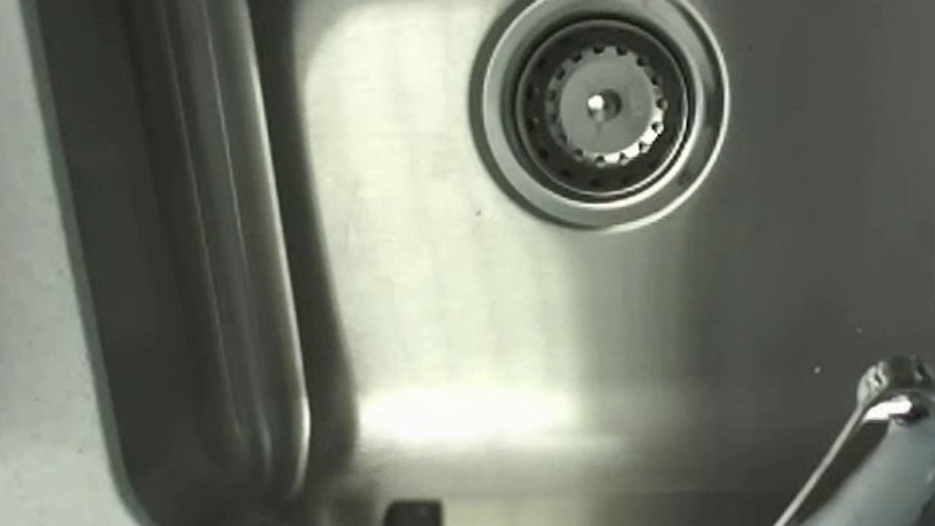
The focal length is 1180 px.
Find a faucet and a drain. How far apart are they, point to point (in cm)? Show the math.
Faucet: pixel (882, 473), depth ≈ 27.5 cm
Drain: pixel (597, 77), depth ≈ 56.6 cm
Offset in the image plane ≈ 17.7 cm
Depth offset = 56.6 − 27.5 = 29.1 cm
Distance = √(offset in the image plane² + depth offset²) = √(17.7² + 29.1²) = 34.1 cm
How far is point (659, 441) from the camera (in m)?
0.600
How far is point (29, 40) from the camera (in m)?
0.430
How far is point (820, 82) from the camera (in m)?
0.534
